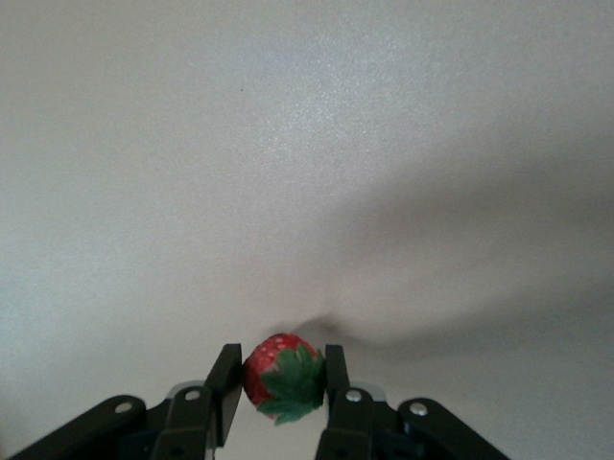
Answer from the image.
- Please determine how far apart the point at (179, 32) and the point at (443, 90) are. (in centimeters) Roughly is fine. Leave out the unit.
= 12
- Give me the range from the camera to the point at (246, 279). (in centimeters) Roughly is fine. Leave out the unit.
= 18
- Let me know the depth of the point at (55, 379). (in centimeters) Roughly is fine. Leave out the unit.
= 24
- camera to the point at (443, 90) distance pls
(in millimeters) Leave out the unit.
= 135
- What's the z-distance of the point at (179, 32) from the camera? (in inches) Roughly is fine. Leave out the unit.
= 6
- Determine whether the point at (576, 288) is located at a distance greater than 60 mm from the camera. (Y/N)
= Y.
